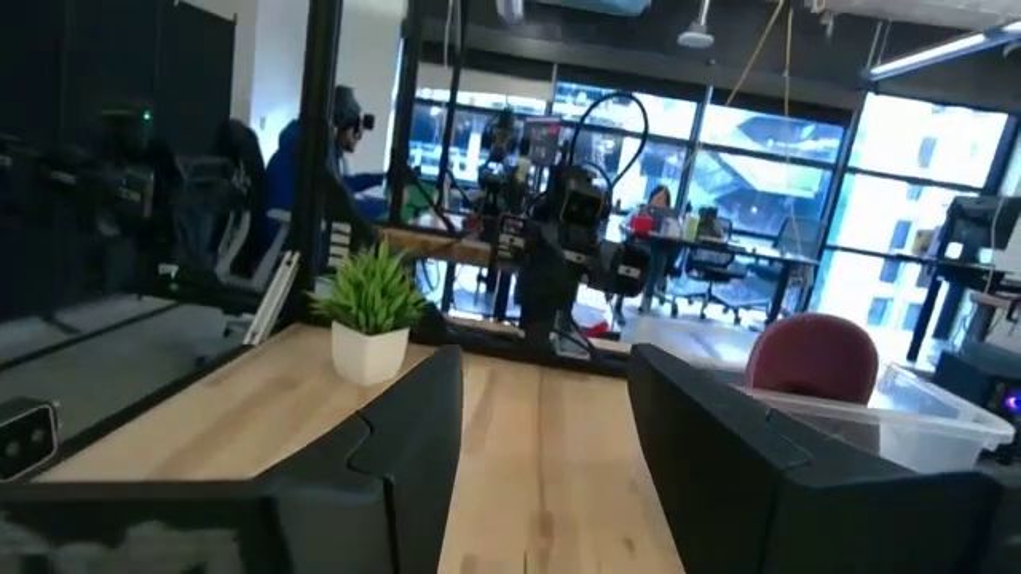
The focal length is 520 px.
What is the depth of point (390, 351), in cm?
61.4
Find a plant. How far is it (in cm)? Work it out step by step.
Location: (374, 302)
Opposite edges: (327, 318), (408, 276)
Size in the image = sqrt((408 - 327)**2 + (318 - 276)**2) = 91 px
Physical size ~ 10.4 cm
Depth = focal length * physical size / size in the image = 520 * 10.4 / 91 = 59.4 cm
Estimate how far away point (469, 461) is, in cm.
49.4
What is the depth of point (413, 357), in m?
0.718
